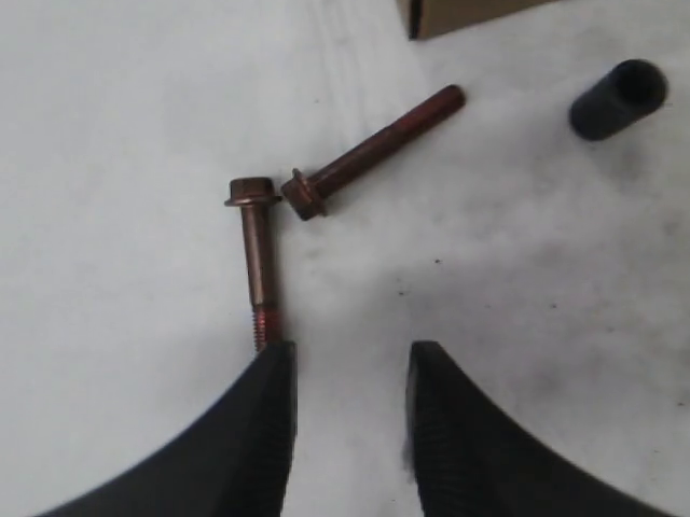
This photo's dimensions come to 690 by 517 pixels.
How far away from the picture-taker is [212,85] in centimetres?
20.4

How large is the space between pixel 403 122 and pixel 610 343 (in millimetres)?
105

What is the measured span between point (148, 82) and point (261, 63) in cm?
4.4

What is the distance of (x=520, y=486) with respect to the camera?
6.5cm

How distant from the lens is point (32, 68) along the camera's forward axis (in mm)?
209

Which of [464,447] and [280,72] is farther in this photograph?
[280,72]

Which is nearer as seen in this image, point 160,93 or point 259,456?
point 259,456

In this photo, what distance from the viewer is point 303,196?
18.2 cm

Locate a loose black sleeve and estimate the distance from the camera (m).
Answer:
(618,100), 0.161 m

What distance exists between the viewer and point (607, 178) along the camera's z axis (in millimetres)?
191

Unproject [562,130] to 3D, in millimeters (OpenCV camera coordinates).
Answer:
(78, -38, 193)

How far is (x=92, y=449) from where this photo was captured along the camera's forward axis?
0.196 metres

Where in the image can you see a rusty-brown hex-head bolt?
(257, 269)

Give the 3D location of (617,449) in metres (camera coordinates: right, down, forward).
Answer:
(0.093, 0.073, 0.183)

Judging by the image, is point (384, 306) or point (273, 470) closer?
point (273, 470)

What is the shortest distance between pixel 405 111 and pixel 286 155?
0.156 ft

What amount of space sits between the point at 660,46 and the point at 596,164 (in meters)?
0.049

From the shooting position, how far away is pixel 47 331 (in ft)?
0.658

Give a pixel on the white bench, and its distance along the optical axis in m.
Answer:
[130,129], 0.204 m

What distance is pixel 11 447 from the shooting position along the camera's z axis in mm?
199
